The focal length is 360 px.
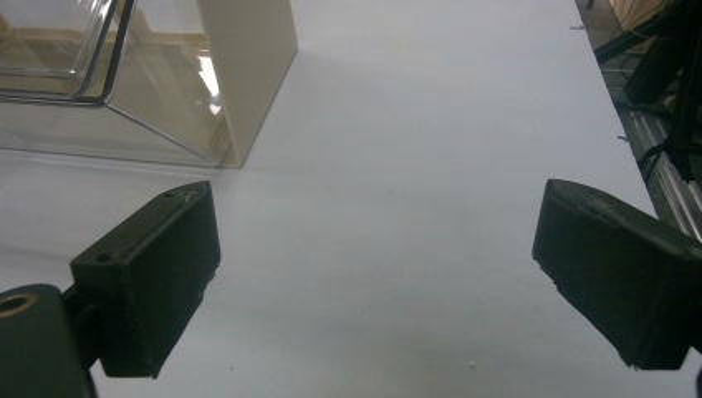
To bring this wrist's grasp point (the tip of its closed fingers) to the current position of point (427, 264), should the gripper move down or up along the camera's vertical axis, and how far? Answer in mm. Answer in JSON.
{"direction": "down", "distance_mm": 22}

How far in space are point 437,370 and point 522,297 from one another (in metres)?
0.046

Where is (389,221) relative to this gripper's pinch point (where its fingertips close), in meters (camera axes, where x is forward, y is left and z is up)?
(0.057, -0.010, -0.004)

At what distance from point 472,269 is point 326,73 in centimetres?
16.7

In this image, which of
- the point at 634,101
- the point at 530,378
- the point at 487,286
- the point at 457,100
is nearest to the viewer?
the point at 530,378

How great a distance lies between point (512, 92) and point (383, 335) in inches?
6.80

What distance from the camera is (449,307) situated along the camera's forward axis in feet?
0.467

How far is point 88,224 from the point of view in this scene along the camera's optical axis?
0.587 feet

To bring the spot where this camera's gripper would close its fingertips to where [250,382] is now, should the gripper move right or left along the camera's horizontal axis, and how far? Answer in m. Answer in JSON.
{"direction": "left", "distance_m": 0.045}

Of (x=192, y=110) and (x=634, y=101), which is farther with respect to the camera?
(x=634, y=101)

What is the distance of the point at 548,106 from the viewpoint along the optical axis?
215mm

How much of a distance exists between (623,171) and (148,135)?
249 millimetres

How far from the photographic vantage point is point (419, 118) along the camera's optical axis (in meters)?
0.214

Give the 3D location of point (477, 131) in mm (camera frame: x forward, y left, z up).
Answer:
(205, -72, 38)

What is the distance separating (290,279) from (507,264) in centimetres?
9.2

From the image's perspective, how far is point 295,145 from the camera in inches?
8.12

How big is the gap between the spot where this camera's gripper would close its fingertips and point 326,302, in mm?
53

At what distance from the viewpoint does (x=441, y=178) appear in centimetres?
18.5

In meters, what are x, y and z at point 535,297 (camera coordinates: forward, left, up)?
(0.143, -0.074, -0.040)

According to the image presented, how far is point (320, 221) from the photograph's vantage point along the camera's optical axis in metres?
0.172

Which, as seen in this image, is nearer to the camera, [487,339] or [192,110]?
[487,339]

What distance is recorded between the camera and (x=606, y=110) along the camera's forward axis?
210 mm

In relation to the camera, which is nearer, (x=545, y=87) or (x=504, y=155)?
(x=504, y=155)

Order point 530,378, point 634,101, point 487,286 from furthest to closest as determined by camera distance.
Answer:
point 634,101
point 487,286
point 530,378

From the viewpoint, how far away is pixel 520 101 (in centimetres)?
21.8

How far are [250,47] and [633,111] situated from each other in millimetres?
1176

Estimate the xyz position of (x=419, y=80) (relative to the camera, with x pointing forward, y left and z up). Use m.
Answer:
(0.238, -0.046, 0.078)
